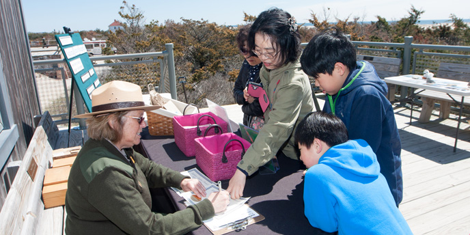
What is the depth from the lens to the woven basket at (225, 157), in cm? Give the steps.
Edge pixels: (194, 143), (250, 143)
True size across the line of sight ≈ 30.6 cm
Apparent size = 250 - 194 = 56 px
Focal length ≈ 310 px
Distance from the camera = focal length × true size / apparent size = 310 × 30.6 / 56 = 169.4 cm
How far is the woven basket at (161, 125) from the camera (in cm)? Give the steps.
Edge pixels: (147, 122), (172, 122)
True size across the line of sight ≈ 20.8 cm
Apparent size = 172 - 147 = 25 px
Distance from the camera = focal length × true size / apparent size = 310 × 20.8 / 25 = 257.9 cm
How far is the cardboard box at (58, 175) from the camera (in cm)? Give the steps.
Edge pixels: (43, 185), (70, 166)
True size across the line of sight ≈ 23.4 cm
Apparent size = √((70 - 43)² + (185 - 166)²) = 33 px
Distance from the camera = focal length × true size / apparent size = 310 × 23.4 / 33 = 219.8 cm
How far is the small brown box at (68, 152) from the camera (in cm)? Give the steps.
Edge pixels: (52, 153), (81, 148)
True size across the line of sight ≈ 25.5 cm
Apparent size = √((81 - 52)² + (153 - 148)²) = 29 px
Distance from the camera = focal length × true size / apparent size = 310 × 25.5 / 29 = 272.6 cm
